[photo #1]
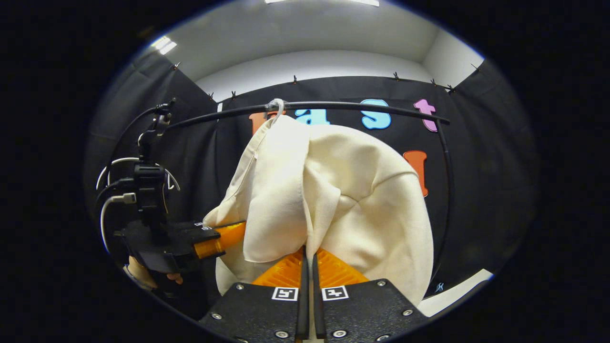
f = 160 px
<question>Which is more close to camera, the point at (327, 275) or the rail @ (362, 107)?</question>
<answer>point at (327, 275)</answer>
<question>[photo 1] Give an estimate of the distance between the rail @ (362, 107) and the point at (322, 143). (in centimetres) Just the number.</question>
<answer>19.8</answer>
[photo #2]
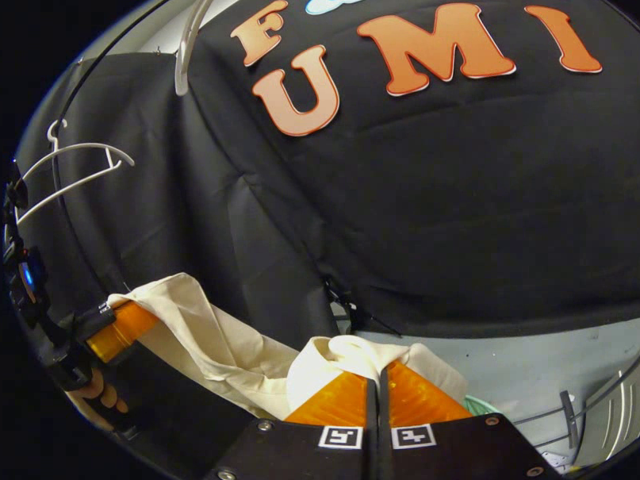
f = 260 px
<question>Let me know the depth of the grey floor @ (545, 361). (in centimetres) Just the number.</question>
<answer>60.6</answer>
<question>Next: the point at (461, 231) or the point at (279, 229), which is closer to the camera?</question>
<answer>point at (461, 231)</answer>
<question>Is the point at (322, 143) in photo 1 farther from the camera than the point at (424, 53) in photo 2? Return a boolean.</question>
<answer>false</answer>
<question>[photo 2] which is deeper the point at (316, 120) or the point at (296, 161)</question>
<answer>point at (296, 161)</answer>
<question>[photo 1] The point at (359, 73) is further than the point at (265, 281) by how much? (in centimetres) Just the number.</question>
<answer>101.4</answer>
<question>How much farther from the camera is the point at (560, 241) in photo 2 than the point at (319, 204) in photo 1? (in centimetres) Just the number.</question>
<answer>41.1</answer>
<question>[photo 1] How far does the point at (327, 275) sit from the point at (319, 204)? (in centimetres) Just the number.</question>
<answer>7.4</answer>
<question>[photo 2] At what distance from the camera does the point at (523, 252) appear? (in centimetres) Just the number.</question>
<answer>64.9</answer>
